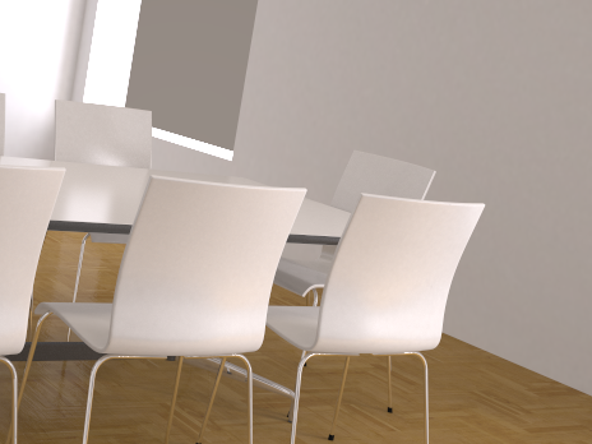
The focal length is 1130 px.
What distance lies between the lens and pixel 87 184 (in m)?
3.82

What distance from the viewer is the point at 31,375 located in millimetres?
3999

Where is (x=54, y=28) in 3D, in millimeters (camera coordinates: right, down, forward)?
(-2022, -1617, 9262)

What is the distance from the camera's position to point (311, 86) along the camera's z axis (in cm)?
688

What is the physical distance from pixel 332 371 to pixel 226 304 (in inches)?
74.7

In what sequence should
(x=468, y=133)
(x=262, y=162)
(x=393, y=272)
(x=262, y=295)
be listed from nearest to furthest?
1. (x=262, y=295)
2. (x=393, y=272)
3. (x=468, y=133)
4. (x=262, y=162)

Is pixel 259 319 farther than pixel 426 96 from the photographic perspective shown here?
No

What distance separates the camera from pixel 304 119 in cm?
692

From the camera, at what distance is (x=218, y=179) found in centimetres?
462

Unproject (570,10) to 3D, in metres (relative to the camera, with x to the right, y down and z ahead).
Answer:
(1.27, -0.99, 5.37)

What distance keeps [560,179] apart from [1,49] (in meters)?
5.28

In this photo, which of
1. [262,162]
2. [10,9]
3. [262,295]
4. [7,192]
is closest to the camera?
[7,192]

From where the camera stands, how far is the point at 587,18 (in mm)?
5295

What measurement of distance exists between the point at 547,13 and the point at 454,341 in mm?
1666

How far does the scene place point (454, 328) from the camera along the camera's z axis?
5.87 metres

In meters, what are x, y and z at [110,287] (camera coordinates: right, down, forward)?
(-0.92, 0.33, 5.56)

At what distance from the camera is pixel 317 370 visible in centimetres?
477

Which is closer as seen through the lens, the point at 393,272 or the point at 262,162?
the point at 393,272

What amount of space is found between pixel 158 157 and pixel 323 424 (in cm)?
449

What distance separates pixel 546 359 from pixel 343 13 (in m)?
2.40

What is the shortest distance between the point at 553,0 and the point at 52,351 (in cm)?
302

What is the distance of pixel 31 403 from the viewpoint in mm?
3713
